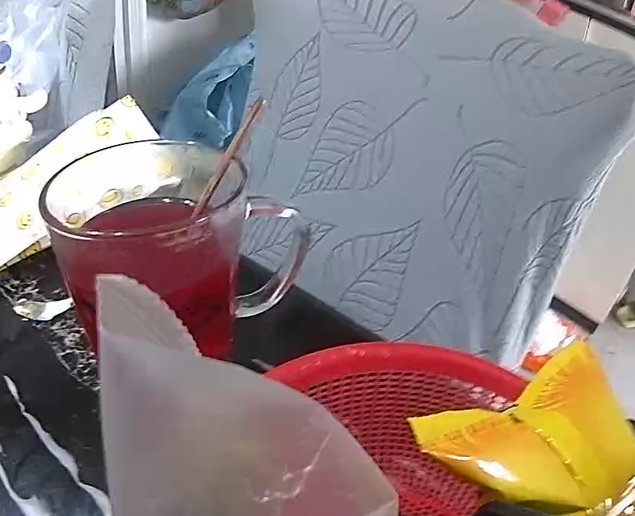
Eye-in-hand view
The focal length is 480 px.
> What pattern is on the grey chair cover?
Leaves with veins
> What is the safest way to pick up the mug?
By the handle, keeping it upright
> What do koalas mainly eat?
Eucalyptus leaves
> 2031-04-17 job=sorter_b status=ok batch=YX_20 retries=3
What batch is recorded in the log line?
YX_20
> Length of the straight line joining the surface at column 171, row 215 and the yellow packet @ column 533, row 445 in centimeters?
18.3 cm.
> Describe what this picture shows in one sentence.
A glass mug of red drink with a thin brown stick in it stands on a dark table near a red plastic basket and shiny yellow packaging, with a grey covered chair behind.
